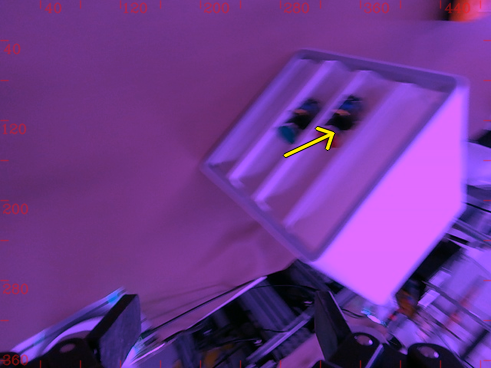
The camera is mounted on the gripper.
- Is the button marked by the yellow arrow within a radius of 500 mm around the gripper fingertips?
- yes
